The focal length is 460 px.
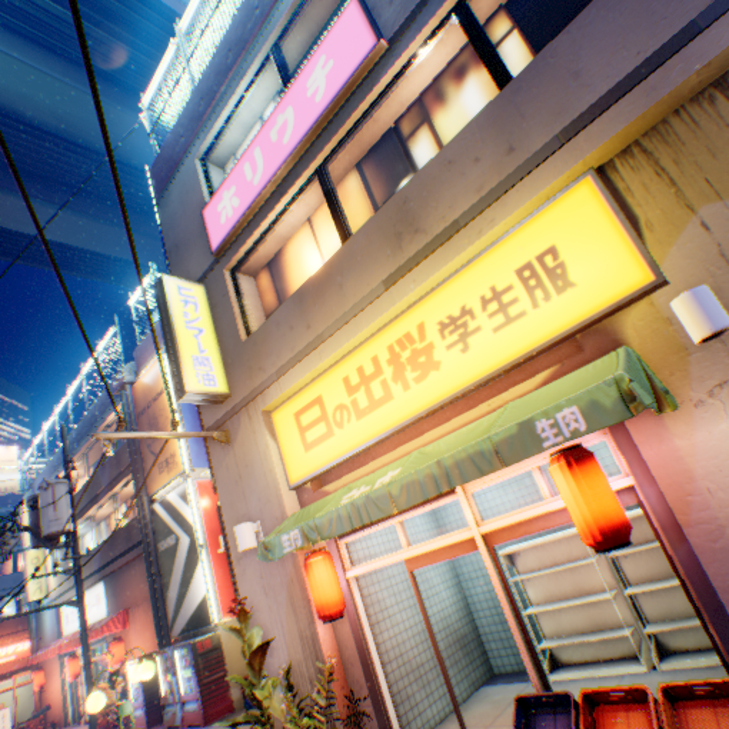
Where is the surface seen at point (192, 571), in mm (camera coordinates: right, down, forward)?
(-5252, 6314, 13313)

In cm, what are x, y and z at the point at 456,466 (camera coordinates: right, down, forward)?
(89, 101, 442)

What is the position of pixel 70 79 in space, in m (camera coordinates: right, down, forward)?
(-12.44, -11.93, 20.07)

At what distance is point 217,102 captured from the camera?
9.68 metres

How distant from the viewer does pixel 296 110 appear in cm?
765

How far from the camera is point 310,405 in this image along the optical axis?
7.13 metres

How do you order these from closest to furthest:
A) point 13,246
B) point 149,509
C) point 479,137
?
point 479,137 < point 149,509 < point 13,246

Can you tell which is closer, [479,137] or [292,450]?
[479,137]

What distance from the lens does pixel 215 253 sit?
8941 mm

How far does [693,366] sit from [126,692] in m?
18.5

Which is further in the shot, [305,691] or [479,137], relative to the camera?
[305,691]

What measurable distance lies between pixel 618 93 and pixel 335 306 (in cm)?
398

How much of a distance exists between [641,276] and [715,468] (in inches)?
71.1

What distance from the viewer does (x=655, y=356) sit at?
14.2ft

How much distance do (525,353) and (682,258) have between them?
1.58 m

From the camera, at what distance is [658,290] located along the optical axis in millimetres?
4396

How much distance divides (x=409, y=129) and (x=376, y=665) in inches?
303

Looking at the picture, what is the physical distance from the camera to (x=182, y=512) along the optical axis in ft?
46.0

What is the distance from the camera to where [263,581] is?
7261 mm

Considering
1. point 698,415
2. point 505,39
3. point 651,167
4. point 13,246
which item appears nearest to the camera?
point 698,415

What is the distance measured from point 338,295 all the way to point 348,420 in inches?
72.8

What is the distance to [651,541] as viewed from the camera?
6526 millimetres

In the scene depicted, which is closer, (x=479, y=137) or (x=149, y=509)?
(x=479, y=137)
